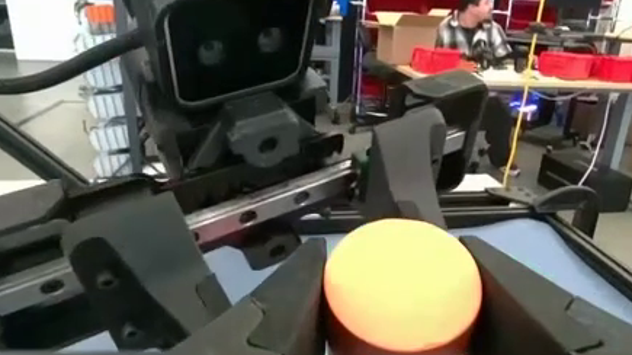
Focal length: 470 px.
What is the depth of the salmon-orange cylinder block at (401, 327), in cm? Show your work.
Real size ≈ 2.3 cm
Edge pixels: (330, 327), (470, 327)
Size in the image = 470 − 330 = 140 px
Distance from the camera = focal length × real size ÷ size in the image = 470 × 2.3 ÷ 140 = 7.7 cm
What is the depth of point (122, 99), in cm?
241.2
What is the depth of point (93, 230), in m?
0.120
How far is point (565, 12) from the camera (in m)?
3.574
